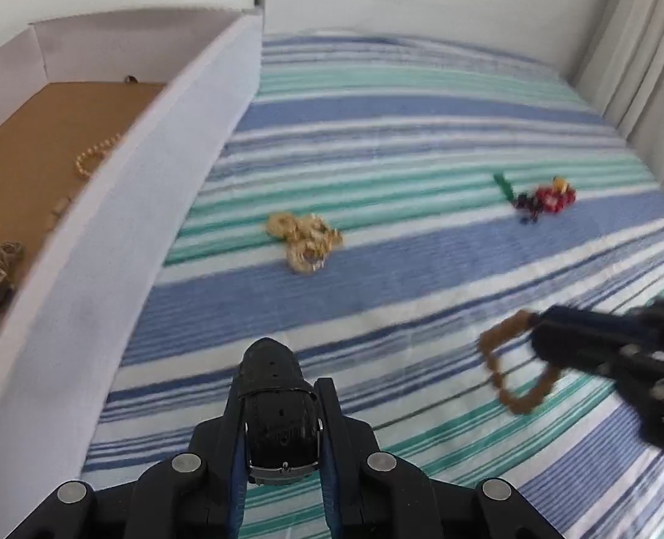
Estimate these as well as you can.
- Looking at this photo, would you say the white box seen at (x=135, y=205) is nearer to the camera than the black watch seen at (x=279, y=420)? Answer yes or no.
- No.
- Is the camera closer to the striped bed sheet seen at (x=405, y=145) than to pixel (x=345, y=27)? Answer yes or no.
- Yes.
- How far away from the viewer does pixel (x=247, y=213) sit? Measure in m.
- Roughly 0.280 m.
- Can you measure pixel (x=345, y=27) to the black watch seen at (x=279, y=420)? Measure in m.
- Roughly 0.605 m.
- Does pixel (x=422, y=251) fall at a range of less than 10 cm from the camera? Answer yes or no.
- No.
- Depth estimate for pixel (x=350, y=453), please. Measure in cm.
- Roughly 8.5 cm.
